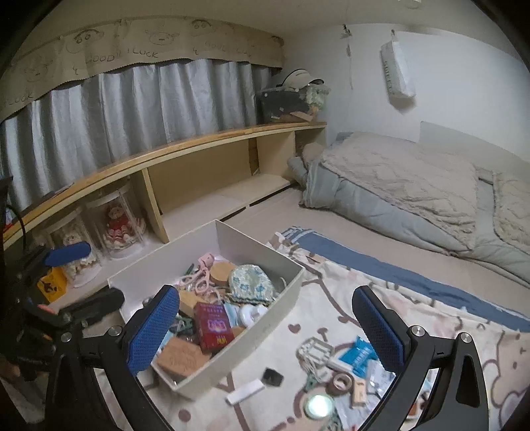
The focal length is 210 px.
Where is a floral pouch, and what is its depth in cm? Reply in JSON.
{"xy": [250, 282], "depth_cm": 36.9}
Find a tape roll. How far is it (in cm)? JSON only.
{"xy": [343, 383], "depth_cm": 23.3}
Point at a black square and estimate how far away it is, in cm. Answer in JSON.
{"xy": [272, 377], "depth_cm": 25.3}
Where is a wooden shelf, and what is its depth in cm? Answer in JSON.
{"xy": [199, 172], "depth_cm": 79.9}
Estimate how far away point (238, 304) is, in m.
0.338
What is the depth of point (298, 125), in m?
0.801
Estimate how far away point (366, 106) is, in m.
0.766
